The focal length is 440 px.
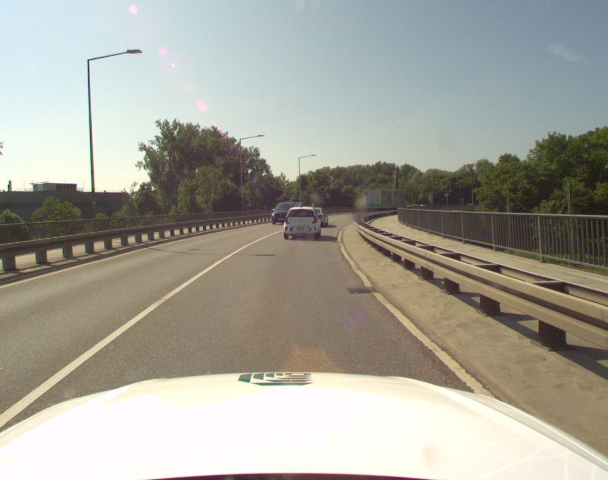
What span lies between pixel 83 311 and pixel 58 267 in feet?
17.9

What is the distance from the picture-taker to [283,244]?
1768 centimetres

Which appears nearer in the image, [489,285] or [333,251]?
[489,285]

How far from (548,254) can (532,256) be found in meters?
1.01

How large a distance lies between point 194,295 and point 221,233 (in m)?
17.1

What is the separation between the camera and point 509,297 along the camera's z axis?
461 cm

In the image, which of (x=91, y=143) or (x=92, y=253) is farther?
(x=91, y=143)

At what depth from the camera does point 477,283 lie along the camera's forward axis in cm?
535

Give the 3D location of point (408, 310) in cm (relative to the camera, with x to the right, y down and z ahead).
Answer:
(141, 95, 637)

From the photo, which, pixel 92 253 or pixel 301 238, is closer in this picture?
pixel 92 253

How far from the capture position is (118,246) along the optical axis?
16.1 metres

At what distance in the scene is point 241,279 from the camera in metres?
9.24

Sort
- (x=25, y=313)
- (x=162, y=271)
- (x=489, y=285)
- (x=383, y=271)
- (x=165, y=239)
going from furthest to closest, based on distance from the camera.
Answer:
(x=165, y=239)
(x=162, y=271)
(x=383, y=271)
(x=25, y=313)
(x=489, y=285)

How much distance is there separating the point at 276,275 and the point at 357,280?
177 centimetres

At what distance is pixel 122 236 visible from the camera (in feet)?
54.4

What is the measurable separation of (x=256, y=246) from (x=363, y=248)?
4275 millimetres

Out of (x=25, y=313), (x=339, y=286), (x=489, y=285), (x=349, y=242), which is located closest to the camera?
(x=489, y=285)

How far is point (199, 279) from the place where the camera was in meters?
9.17

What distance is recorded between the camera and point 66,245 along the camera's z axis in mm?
12082

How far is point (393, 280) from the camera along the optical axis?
8.47m

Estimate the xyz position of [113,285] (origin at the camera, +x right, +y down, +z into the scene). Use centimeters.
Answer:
(-370, 86, 844)

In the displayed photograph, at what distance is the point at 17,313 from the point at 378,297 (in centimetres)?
541

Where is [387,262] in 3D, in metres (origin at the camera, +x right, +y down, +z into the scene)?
(1.94, 0.50, 10.93)
